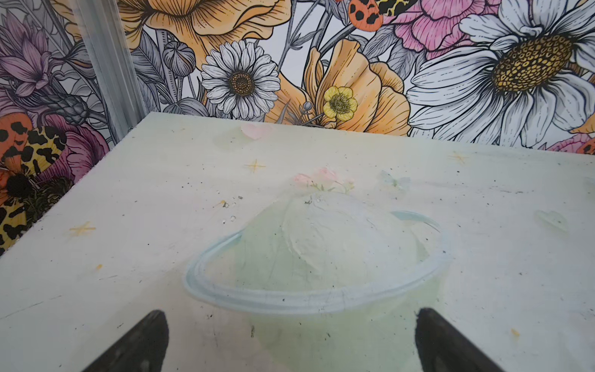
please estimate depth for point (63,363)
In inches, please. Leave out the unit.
6.8
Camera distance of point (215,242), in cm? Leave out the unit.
25.4
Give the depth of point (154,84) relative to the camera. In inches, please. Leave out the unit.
16.6
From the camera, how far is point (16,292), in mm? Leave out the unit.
202
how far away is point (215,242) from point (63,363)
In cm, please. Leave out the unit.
12.7
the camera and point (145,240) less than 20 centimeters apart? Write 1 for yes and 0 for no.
0
